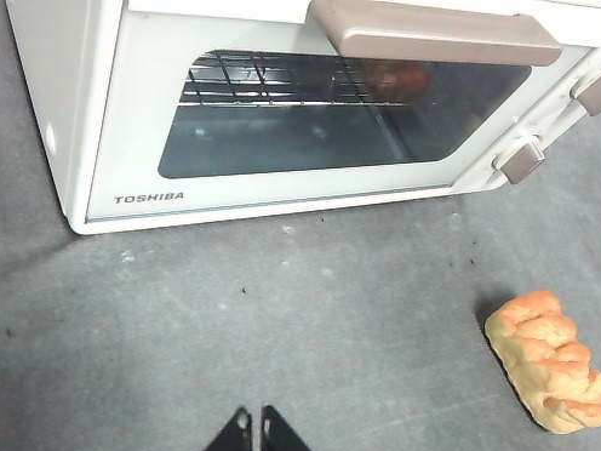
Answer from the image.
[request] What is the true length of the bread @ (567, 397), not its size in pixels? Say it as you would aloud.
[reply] Ten centimetres.
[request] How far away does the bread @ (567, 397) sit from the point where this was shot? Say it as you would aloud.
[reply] Thirty-eight centimetres.
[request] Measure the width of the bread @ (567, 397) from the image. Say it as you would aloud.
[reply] Six centimetres.
